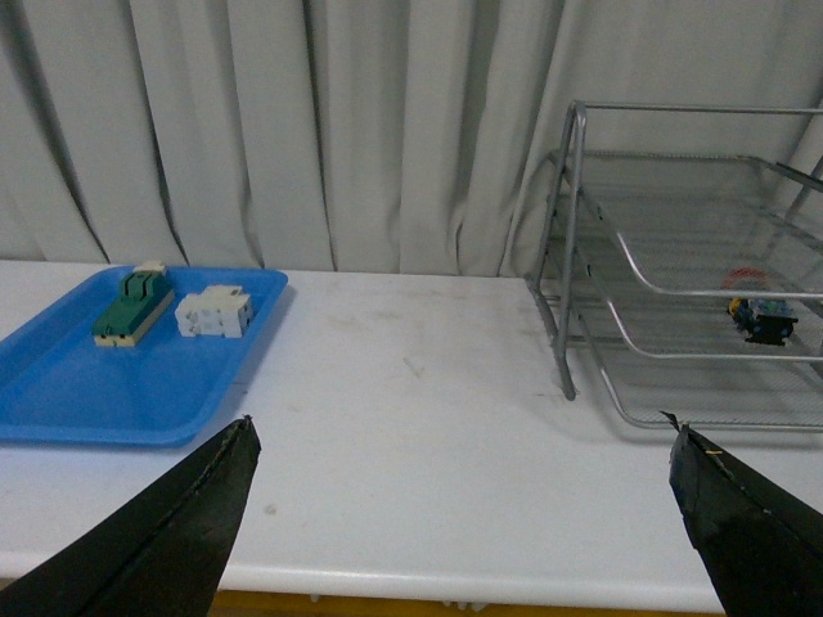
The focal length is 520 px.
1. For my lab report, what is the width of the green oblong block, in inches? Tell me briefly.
My estimate is 2 inches.
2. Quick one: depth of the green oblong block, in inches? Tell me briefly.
About 23 inches from the camera.
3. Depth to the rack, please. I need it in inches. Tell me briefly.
21 inches, roughly.
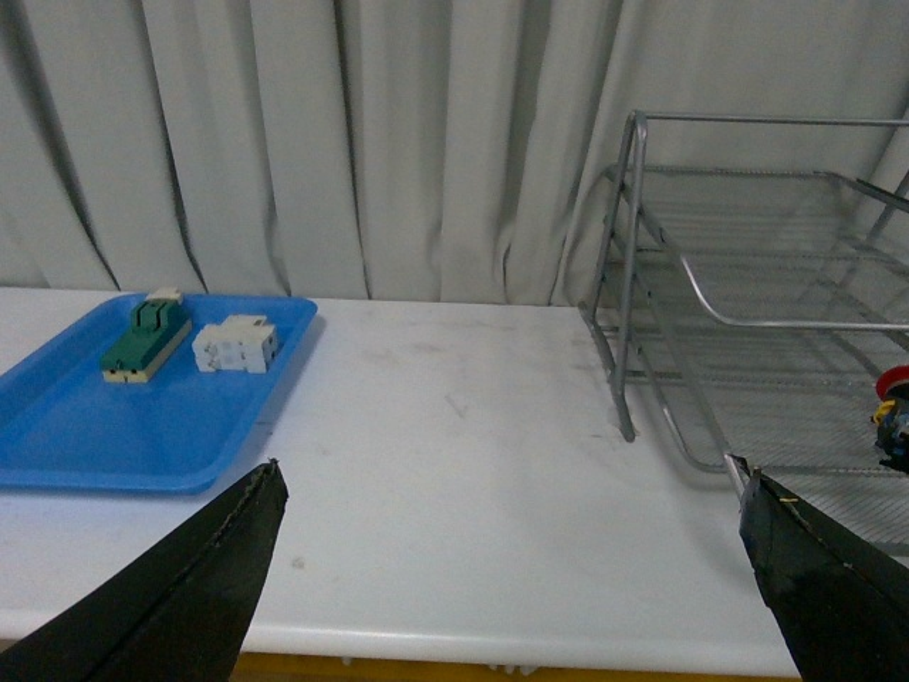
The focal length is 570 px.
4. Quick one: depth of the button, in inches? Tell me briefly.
About 16 inches from the camera.
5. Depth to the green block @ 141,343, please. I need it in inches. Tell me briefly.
23 inches, roughly.
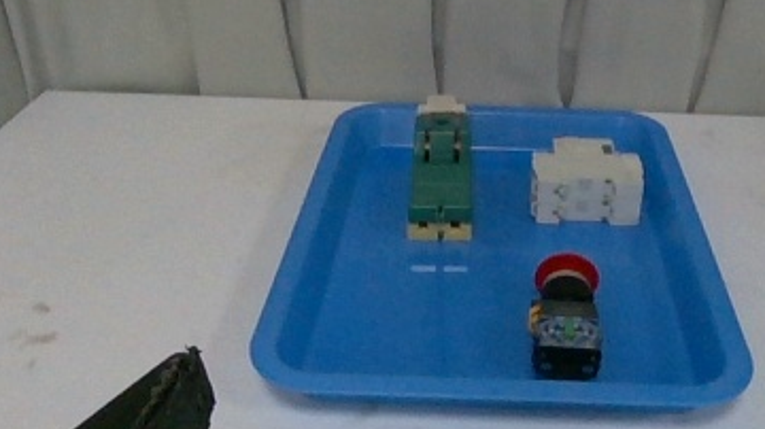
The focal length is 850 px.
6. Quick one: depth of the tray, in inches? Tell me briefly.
About 19 inches from the camera.
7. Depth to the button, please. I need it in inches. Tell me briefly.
18 inches, roughly.
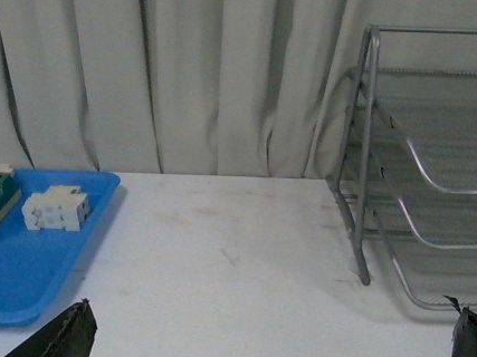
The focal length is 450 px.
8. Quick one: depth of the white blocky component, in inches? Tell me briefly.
About 23 inches from the camera.
